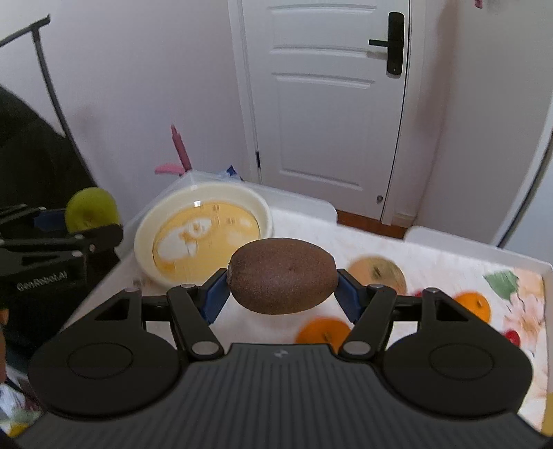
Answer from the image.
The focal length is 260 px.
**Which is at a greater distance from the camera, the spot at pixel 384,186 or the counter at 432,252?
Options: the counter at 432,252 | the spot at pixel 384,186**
the spot at pixel 384,186

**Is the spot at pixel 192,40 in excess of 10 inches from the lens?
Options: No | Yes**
Yes

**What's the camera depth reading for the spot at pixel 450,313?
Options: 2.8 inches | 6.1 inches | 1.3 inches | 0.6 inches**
2.8 inches

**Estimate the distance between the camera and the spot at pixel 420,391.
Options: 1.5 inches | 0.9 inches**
1.5 inches

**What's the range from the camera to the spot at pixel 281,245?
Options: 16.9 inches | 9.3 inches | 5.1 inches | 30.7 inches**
5.1 inches

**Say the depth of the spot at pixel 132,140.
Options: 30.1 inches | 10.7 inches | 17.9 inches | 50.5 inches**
30.1 inches

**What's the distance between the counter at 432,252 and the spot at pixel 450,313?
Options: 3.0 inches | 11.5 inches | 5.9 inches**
11.5 inches

